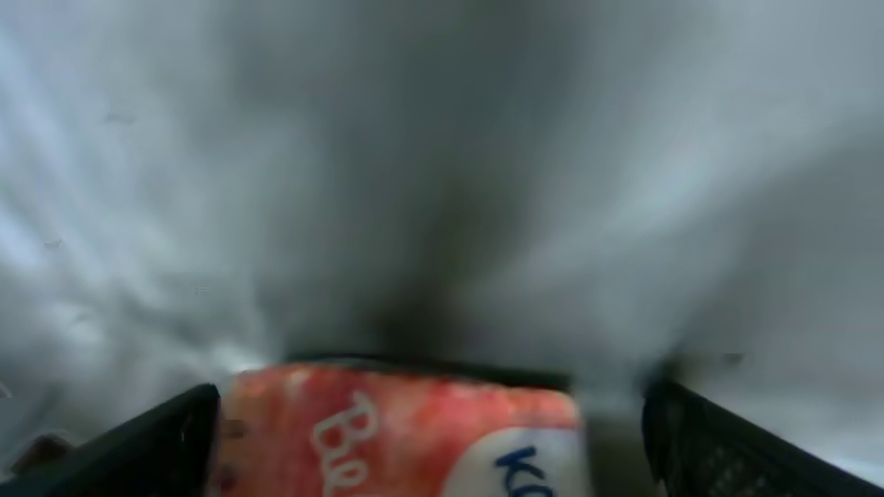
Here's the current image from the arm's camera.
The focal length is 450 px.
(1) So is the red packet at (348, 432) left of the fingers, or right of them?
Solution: I'd say left.
